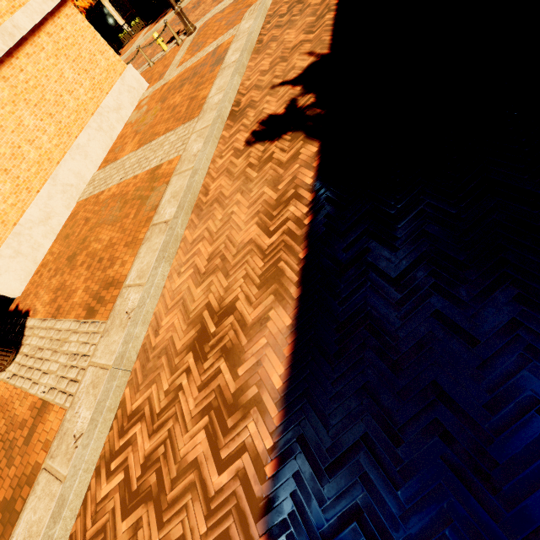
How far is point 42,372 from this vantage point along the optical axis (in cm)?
460

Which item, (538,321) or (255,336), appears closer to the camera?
(538,321)

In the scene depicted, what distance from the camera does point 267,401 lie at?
8.13 ft

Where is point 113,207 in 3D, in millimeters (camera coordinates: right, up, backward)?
(-3822, 1515, -6594)

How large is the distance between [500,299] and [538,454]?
93 centimetres

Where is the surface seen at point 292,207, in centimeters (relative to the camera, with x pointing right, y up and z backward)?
(29, 81, -349)

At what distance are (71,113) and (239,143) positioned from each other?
7.39 metres

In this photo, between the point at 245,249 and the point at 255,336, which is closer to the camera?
the point at 255,336

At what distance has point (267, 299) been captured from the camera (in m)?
3.01

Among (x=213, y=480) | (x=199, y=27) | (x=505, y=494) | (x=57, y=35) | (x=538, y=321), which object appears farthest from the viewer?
(x=199, y=27)

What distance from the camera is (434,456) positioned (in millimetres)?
1735

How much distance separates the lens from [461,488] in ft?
5.30

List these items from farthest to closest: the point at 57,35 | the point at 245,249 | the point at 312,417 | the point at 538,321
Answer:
the point at 57,35, the point at 245,249, the point at 312,417, the point at 538,321

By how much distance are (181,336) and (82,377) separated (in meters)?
1.82

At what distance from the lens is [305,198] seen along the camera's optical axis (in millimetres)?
3438

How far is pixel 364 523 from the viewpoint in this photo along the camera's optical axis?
5.77 ft

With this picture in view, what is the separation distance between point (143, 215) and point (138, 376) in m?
3.26

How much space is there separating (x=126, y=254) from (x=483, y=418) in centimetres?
539

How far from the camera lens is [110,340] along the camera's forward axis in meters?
3.99

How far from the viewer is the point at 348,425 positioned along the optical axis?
81.1 inches

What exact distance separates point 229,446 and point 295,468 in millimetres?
670

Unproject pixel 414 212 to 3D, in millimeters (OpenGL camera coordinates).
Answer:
(1384, 553, -2582)

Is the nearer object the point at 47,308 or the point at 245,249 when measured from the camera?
the point at 245,249
